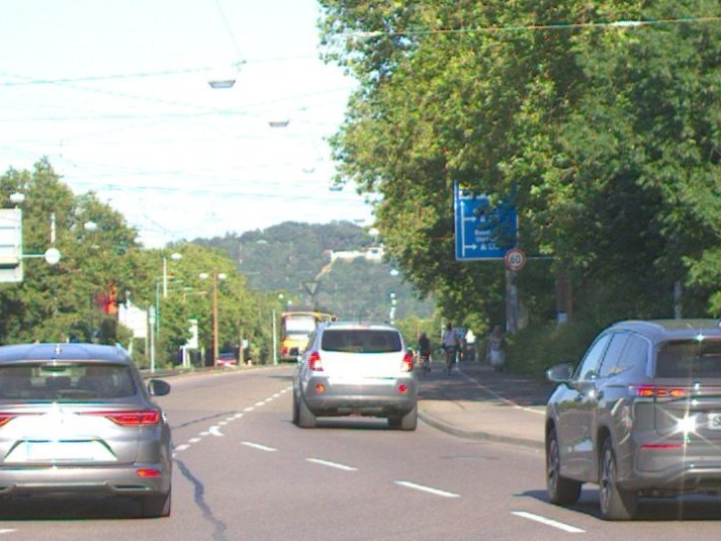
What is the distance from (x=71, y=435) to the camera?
89.0 ft

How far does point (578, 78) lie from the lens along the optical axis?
2601 inches

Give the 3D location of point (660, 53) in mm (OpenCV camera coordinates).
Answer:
(5120, -3674, 59131)

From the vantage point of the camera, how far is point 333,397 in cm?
5411

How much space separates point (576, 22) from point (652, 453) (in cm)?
4047

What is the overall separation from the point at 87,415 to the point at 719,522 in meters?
5.10

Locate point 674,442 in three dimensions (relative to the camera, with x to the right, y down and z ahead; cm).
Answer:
(243, 131, 2671)

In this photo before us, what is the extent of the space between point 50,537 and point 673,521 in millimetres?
5176

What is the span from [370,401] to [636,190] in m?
15.0

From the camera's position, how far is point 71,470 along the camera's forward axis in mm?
27079

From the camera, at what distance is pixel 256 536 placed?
25.8 m

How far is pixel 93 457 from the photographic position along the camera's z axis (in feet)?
88.4

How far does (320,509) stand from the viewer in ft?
97.3

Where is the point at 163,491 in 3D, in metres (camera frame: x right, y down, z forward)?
(-1.55, 1.74, 27.33)

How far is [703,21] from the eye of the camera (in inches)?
2320

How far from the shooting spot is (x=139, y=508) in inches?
1172
